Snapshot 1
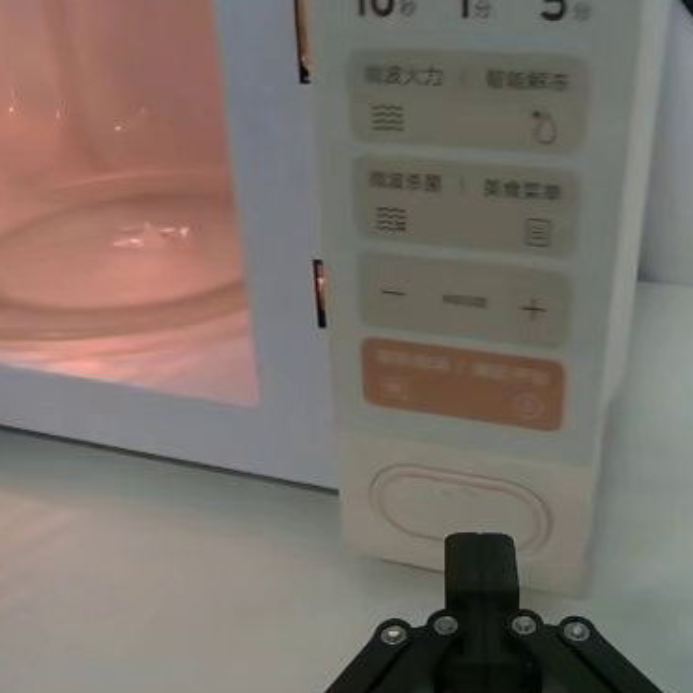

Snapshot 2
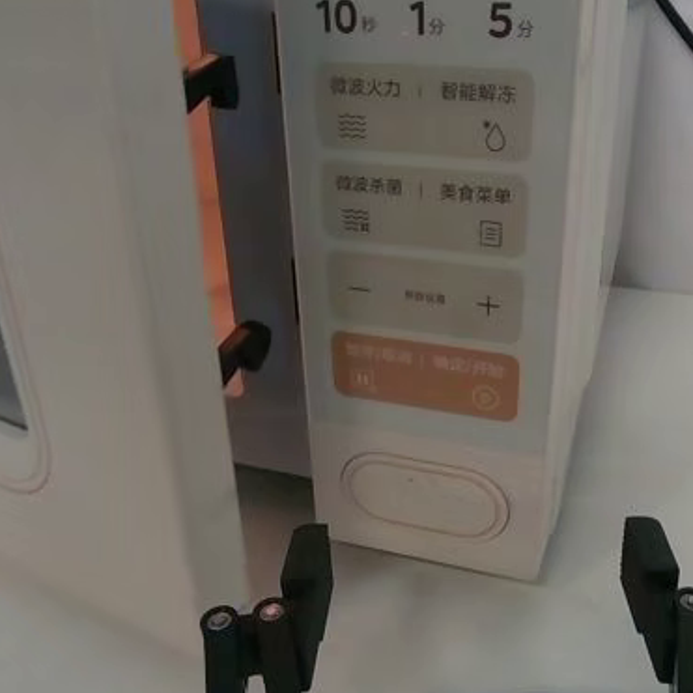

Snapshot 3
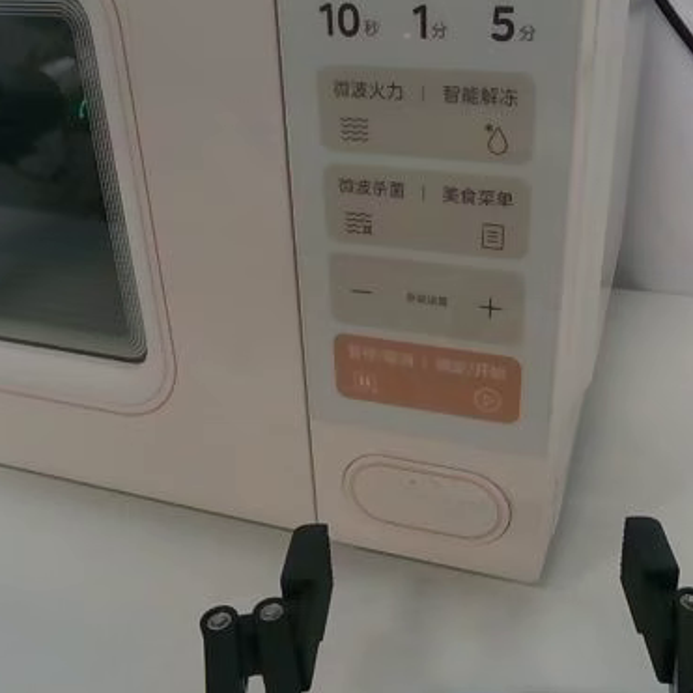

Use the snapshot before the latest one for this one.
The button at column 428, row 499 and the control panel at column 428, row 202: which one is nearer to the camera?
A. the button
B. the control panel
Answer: B
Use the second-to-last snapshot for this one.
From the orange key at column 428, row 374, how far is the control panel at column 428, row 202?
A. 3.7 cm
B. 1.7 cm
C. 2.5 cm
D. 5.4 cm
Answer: D
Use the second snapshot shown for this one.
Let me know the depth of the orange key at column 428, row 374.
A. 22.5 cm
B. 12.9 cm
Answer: A
